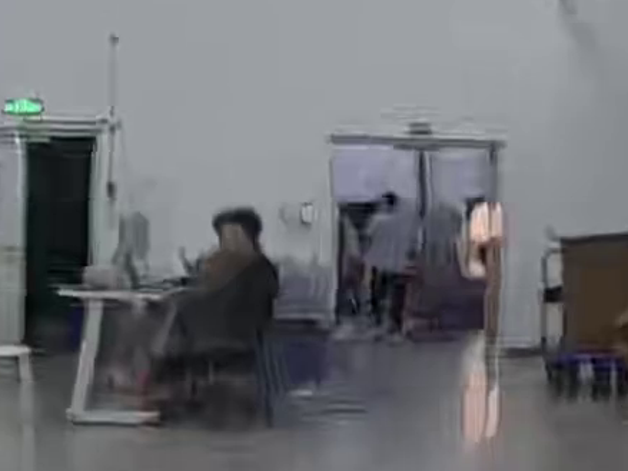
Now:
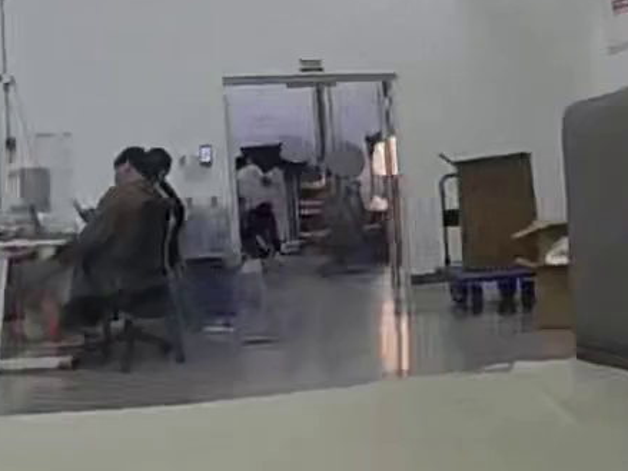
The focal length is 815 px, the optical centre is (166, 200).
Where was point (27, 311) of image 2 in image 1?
[117, 361]
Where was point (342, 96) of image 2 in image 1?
[447, 161]
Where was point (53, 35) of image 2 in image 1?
[163, 80]
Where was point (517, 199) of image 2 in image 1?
[620, 282]
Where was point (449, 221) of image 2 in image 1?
[550, 297]
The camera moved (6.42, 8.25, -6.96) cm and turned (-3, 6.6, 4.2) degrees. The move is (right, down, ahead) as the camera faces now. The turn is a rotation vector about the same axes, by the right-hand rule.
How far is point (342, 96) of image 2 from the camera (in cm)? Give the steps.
Same point in image 1: (447, 161)
Lens distortion: too large to triangulate
Depth by eye ~ 773.3 cm
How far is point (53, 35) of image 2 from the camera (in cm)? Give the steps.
Same point in image 1: (163, 80)
Lens distortion: small
With the camera's turn undone = (163, 80) rotated by (3, -6.6, -4.2) degrees = (58, 39)
Parallax in x = 58 - 53 = 5 px, too small to triangulate
Depth by eye ~ 727.1 cm
